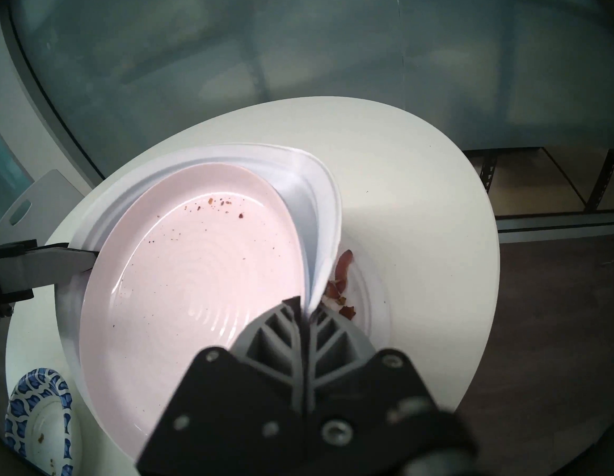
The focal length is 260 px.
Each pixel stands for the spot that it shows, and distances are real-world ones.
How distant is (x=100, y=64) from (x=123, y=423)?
1120mm

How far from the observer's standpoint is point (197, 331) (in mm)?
140

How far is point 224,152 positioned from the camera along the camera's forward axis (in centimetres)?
17.8

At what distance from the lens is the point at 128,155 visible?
102.5cm

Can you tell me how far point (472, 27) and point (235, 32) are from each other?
643 millimetres

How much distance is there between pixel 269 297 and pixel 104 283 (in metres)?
0.121

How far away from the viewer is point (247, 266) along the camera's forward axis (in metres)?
0.147

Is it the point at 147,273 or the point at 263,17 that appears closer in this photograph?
the point at 147,273

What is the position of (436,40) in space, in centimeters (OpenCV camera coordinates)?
(34.8, -52.3, 59.1)

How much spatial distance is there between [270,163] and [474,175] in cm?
29.6

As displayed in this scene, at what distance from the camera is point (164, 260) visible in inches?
6.35

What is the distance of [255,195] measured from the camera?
6.20 inches

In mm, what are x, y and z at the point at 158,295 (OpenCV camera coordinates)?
(-93, 36, 153)

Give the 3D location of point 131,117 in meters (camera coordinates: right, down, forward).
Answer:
(-0.675, -0.467, 0.880)

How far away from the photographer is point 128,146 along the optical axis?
3.243ft

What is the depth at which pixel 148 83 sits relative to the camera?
2.547ft

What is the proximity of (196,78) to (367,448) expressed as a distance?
975 millimetres

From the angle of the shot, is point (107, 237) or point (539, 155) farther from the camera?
point (539, 155)

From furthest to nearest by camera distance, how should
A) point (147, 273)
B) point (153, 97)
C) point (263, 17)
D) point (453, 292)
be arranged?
point (153, 97) → point (263, 17) → point (453, 292) → point (147, 273)

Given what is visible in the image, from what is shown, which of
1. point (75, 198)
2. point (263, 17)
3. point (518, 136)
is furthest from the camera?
point (75, 198)

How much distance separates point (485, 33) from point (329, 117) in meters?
0.510

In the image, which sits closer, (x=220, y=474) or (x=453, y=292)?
(x=220, y=474)

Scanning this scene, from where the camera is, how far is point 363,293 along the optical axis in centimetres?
24.2
